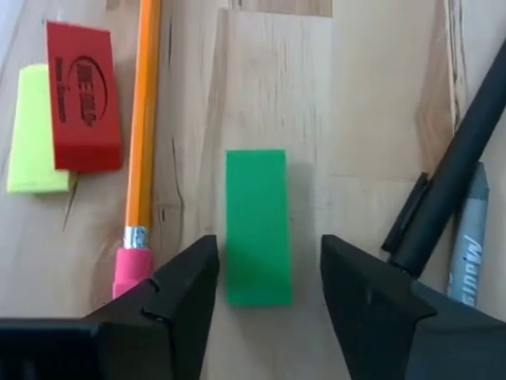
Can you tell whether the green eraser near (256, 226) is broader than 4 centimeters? no
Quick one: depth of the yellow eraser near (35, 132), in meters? The depth is 0.112 meters.
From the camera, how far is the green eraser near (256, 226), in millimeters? 97 millimeters, roughly.
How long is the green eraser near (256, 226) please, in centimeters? That's around 4.5 centimeters.
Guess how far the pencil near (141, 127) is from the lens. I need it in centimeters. The camera is 10.8 centimeters from the pencil near (141, 127).
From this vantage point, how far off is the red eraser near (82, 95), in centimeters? That's 10.6 centimeters.
